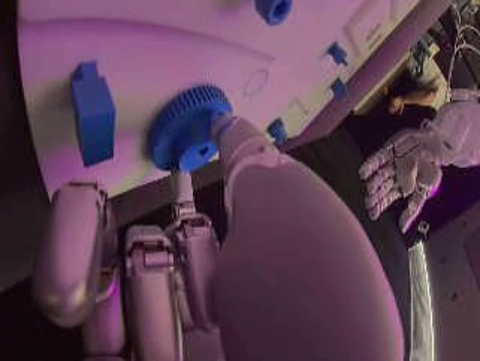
Estimate how far from the lens the blue block @ (93, 113) is. Use cm. Roughly is fine. Format: JSON
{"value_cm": 5}
distance from camera to the gear @ (187, 129)? Use cm. Roughly is fine. Format: JSON
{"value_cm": 11}
Looking at this picture, how long is the blue block @ (93, 113)? Use cm. Roughly is fine. Format: JSON
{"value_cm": 3}
